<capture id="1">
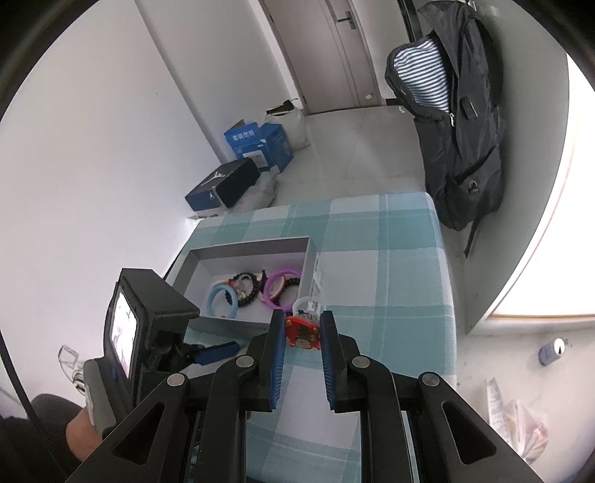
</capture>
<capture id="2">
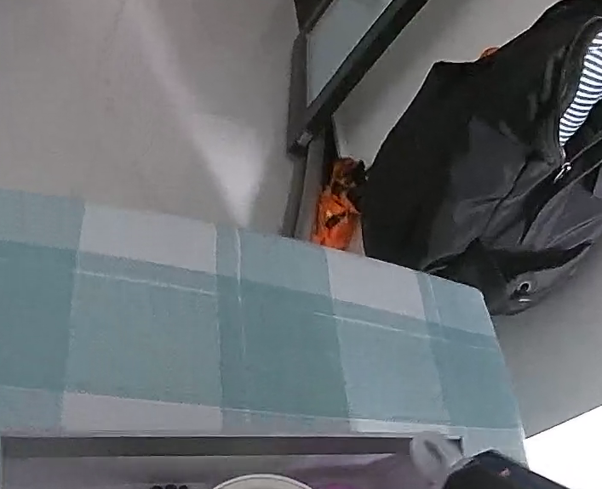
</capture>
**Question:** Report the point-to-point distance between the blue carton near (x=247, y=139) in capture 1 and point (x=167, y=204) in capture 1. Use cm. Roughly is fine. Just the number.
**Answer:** 63

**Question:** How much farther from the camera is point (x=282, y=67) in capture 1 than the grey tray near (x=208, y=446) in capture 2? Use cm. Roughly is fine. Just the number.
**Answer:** 159

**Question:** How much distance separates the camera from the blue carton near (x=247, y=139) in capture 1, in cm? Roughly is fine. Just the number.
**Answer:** 126

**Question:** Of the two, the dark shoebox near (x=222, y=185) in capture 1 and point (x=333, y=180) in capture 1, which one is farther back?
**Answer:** point (x=333, y=180) in capture 1

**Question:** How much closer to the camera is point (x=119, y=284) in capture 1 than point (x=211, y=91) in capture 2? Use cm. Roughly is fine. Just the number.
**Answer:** 105

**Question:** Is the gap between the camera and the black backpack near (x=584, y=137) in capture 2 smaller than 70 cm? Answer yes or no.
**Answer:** Yes

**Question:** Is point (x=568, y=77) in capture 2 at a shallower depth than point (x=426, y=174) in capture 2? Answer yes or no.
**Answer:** Yes

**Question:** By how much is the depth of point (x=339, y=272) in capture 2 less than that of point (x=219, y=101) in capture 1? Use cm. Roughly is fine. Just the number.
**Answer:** 88

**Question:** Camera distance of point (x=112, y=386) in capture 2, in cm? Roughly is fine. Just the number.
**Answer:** 20

